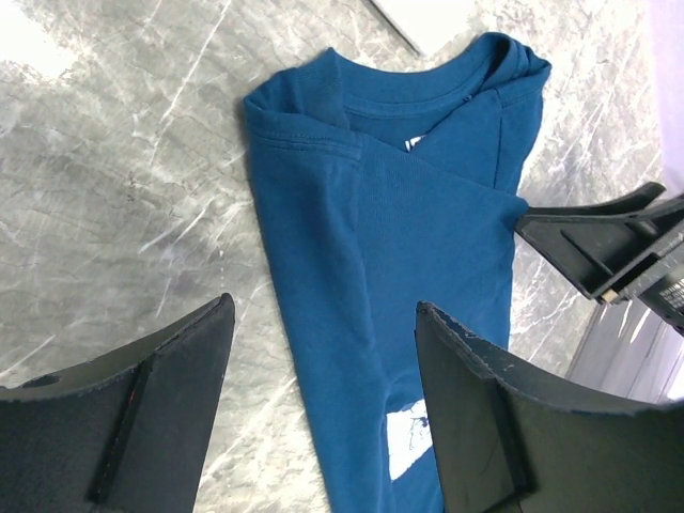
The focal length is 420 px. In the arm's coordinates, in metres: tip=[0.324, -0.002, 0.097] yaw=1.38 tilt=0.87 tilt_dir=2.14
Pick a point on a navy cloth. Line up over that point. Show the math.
Navy cloth: at (386, 175)
Where the gripper would land: (218, 251)
Error right in the image ≈ 0.104 m
Error up in the image ≈ 0.031 m
Image right, in the arm's axes = (cos(yaw), sin(yaw)) = (cos(1.38), sin(1.38)) = (0.190, 0.982)
Image up, in the arm's axes = (-sin(yaw), cos(yaw)) = (-0.982, 0.190)
Move = error right × image right + error up × image up = 0.104 × (0.190, 0.982) + 0.031 × (-0.982, 0.190) = (-0.011, 0.108) m
Goal = tip + move = (0.324, -0.002) + (-0.011, 0.108) = (0.313, 0.106) m
Length of the move = √((-0.011)² + 0.108²) = 0.109 m
Lined up already (within 0.02 m)? 0.109 ≥ 0.02, so no
